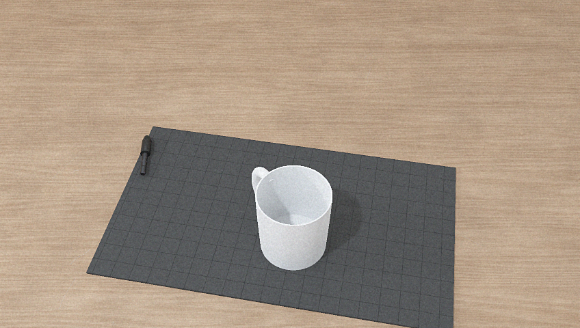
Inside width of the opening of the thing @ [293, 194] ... 6.9 centimeters
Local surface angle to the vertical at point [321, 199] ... 2°
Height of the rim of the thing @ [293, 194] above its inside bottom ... 7.4 centimeters
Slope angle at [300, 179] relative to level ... 89°
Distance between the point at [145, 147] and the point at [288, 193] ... 18.6 centimeters
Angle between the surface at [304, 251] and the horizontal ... 88°
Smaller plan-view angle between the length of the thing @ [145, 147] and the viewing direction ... 3°
